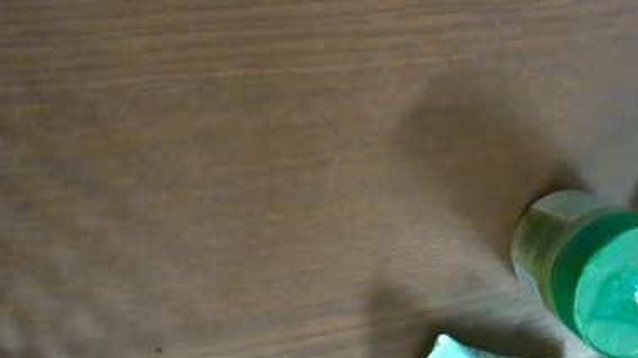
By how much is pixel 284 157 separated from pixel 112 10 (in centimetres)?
11.2

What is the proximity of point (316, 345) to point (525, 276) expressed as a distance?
0.417ft

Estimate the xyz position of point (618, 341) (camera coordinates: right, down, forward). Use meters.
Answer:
(0.134, 0.073, 0.229)

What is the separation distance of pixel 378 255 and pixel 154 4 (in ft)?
0.579

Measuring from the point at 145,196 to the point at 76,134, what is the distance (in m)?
0.047

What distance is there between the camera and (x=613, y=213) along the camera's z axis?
0.242 meters

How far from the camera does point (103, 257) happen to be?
12.31 inches

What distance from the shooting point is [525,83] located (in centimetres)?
29.3

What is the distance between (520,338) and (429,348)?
0.057 meters

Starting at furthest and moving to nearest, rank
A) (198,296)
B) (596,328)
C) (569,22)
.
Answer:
(198,296) → (569,22) → (596,328)

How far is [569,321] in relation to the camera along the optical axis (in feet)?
0.762

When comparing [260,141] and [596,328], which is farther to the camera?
[260,141]

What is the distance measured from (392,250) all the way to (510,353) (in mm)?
100

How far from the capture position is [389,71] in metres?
0.294

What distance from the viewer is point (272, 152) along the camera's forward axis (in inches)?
11.89

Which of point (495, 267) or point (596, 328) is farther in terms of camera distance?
point (495, 267)

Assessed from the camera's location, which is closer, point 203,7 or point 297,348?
point 203,7

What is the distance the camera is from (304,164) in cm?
30.3

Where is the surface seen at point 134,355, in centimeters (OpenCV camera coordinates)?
(-10.5, 10.2, 32.2)

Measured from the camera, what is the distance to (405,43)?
0.291m

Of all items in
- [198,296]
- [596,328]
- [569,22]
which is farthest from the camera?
[198,296]

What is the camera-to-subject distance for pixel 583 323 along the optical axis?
227 millimetres

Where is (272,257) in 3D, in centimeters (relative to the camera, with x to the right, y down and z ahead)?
(-2.5, 4.4, 31.1)
